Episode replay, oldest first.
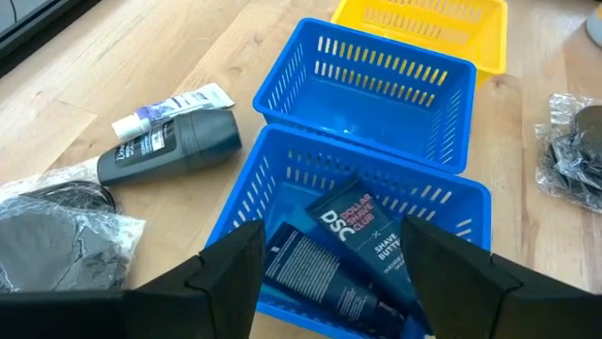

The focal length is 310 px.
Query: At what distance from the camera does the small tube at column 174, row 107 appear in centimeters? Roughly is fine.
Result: 26 cm
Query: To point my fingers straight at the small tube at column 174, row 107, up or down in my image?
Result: up
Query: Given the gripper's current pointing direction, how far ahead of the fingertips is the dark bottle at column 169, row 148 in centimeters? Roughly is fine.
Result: 11 cm
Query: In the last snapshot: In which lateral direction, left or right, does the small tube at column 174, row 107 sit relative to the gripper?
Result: left
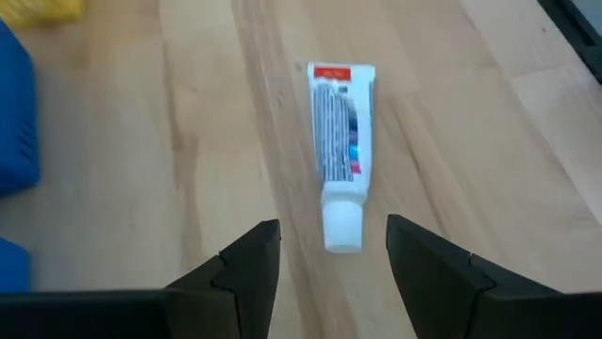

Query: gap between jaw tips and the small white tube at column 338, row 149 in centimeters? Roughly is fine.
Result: 4 cm
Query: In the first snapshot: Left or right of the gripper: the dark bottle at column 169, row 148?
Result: left
